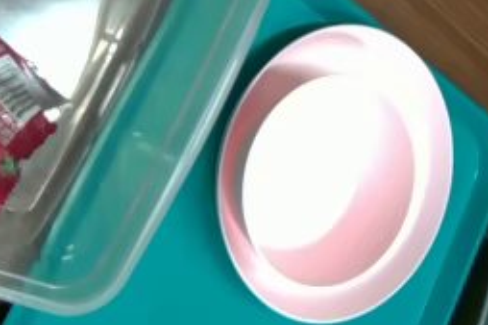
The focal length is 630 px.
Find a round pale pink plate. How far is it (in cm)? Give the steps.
Pixel: (342, 50)
Edge pixels: (335, 27), (335, 322)
Apparent size = 322 − 27 = 295 px
Real size ≈ 18.3 cm
Depth = focal length × real size / apparent size = 630 × 18.3 / 295 = 39.1 cm
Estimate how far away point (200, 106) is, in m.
0.242
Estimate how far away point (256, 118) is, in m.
0.359
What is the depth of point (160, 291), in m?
0.347
